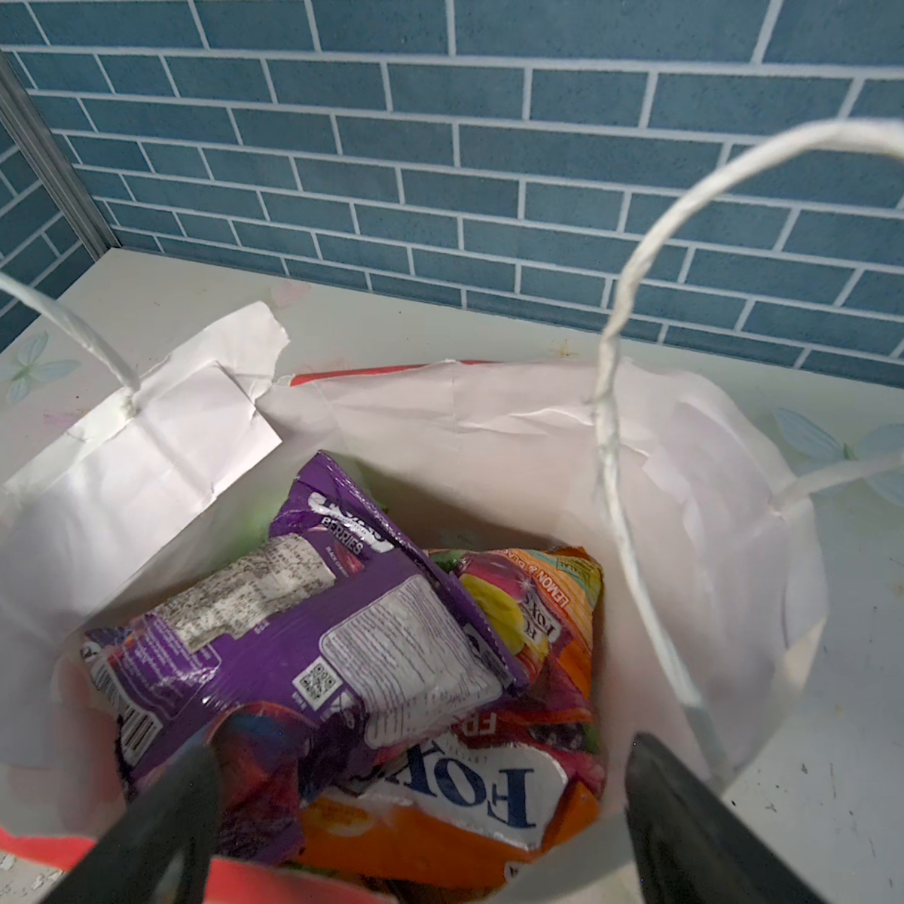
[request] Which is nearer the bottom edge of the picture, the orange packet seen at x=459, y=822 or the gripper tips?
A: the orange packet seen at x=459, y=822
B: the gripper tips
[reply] A
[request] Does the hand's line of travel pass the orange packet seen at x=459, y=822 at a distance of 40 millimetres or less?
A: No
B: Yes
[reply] A
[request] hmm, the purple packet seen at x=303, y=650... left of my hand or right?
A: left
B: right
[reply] A
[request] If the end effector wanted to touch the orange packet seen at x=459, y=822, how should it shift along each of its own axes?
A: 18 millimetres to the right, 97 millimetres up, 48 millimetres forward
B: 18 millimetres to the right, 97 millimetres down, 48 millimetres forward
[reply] B
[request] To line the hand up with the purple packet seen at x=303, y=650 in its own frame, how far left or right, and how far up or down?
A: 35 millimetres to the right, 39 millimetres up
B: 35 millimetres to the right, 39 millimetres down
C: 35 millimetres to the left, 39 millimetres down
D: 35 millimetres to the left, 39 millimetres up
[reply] C
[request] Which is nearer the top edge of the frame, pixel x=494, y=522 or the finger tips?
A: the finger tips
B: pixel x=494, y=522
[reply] B
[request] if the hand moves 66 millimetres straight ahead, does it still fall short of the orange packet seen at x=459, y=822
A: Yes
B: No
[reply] B
